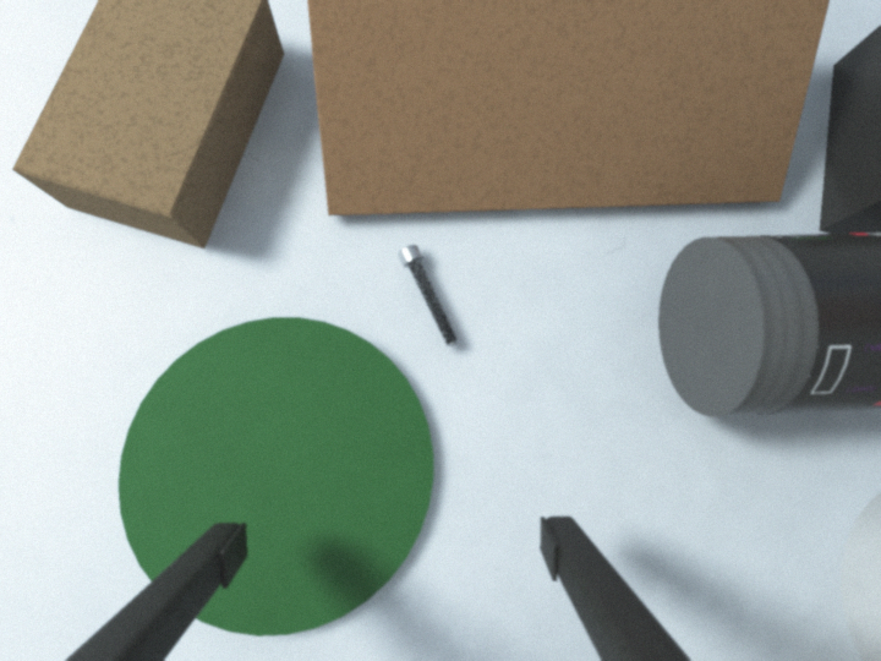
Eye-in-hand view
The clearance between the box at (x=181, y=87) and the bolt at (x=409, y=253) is 6.4 cm.
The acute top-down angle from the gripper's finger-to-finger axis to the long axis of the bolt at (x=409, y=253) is 65 degrees.
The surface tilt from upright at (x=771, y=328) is 78 degrees.
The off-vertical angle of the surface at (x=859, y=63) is 0 degrees.
